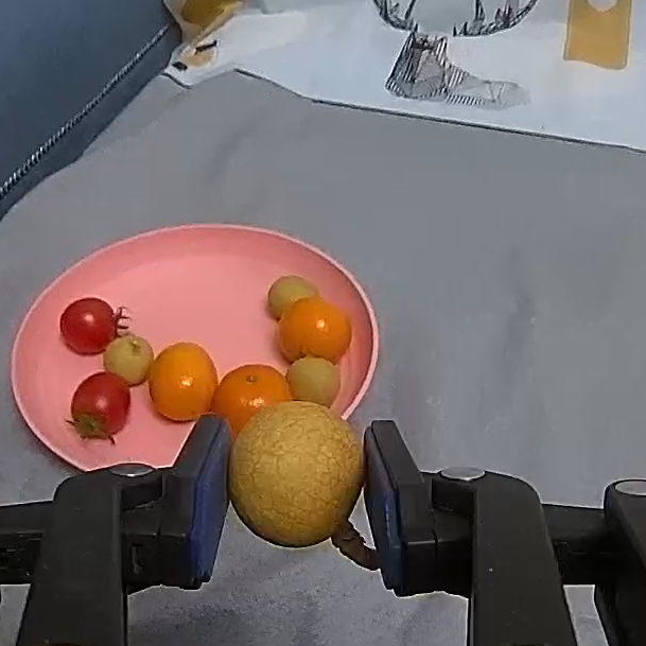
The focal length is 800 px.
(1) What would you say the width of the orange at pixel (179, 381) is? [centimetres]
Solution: 3.5 centimetres
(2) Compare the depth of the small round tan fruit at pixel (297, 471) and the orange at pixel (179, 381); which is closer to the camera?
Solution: the small round tan fruit
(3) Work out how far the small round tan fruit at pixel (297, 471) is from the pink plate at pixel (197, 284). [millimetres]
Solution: 359 millimetres
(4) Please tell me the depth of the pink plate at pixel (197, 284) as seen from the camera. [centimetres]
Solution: 47.8 centimetres
